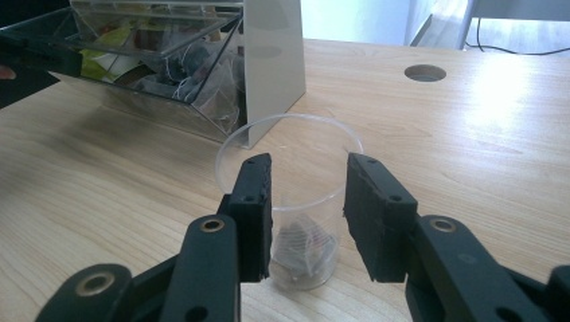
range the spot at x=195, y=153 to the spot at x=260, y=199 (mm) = 240
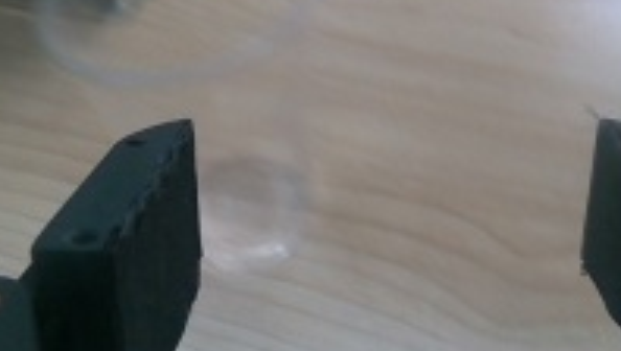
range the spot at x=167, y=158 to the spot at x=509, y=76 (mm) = 207
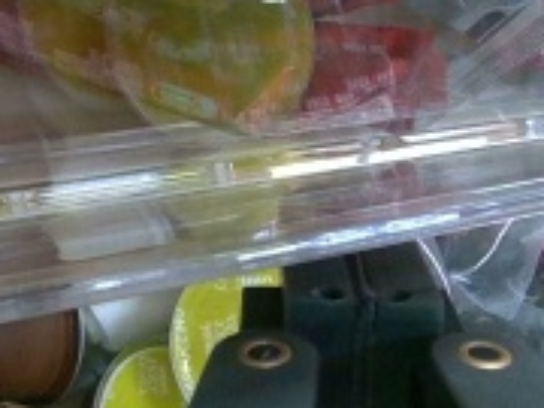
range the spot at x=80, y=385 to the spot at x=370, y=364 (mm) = 111
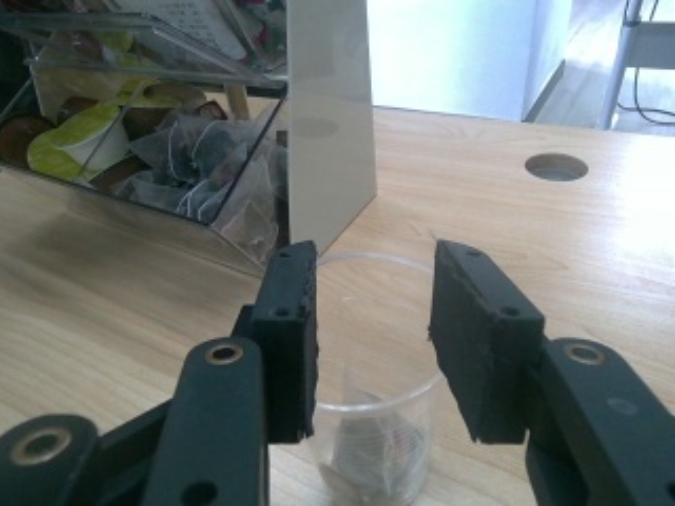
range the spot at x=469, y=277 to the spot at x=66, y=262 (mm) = 360
